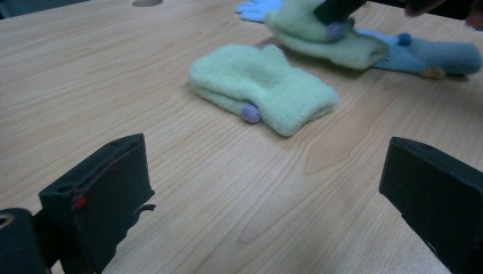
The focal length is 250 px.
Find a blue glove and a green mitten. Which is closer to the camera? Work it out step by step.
Blue glove: pixel (247, 11), depth ≈ 35.0 cm
Green mitten: pixel (244, 77), depth ≈ 19.7 cm
Depths: 19.7 < 35.0
Closer to the camera: green mitten
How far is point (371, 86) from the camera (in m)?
0.225
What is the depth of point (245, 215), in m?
0.134
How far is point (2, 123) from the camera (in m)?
0.189
